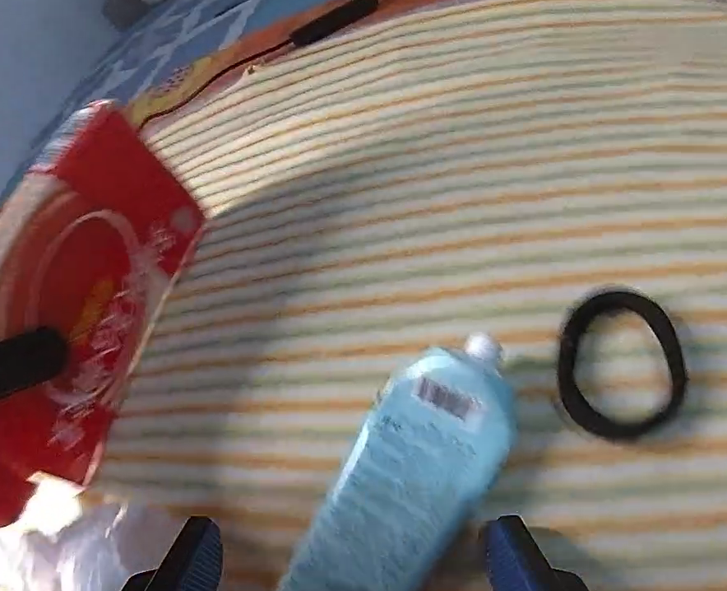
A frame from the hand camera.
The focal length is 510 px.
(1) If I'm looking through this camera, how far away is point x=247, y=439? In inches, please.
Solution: 6.2 in
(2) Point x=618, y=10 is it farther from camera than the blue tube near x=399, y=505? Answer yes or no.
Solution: yes
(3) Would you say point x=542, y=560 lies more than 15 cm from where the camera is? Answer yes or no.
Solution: no
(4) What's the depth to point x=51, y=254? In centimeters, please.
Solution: 16.0 cm
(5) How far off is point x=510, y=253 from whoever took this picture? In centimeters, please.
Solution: 15.3 cm
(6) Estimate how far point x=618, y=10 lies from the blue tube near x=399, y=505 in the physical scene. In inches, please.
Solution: 9.7 in
